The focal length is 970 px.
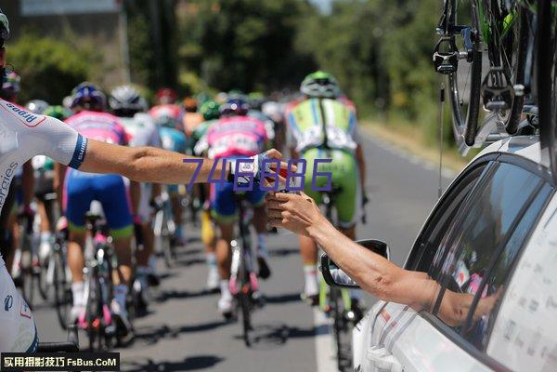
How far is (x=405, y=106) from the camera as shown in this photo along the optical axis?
182 ft

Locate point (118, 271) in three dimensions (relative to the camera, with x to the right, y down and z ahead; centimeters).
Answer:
(-129, 68, 782)

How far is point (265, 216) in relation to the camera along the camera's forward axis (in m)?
9.95

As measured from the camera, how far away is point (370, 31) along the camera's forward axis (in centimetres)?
7656

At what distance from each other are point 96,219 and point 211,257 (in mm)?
2775

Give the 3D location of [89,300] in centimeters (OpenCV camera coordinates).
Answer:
(-141, 86, 723)

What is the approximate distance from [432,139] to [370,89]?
139ft

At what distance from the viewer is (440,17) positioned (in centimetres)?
433

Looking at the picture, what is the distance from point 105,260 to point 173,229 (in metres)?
5.38

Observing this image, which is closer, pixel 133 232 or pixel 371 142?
pixel 133 232

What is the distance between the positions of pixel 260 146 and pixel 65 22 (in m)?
40.3

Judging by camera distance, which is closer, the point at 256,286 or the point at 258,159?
the point at 258,159

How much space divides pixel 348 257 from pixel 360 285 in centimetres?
11

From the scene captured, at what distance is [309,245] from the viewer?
810cm

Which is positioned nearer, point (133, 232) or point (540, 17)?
point (540, 17)

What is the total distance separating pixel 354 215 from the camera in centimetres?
802

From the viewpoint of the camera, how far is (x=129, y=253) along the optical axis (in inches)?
315

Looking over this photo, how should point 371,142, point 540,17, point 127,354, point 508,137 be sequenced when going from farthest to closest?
point 371,142 > point 127,354 > point 508,137 > point 540,17

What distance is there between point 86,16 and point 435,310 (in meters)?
46.4

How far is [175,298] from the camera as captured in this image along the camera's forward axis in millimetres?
10312

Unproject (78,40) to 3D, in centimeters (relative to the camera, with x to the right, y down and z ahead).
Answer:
(-960, -697, 4653)

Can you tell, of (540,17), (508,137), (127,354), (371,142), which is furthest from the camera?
(371,142)

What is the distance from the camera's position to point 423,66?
48156mm
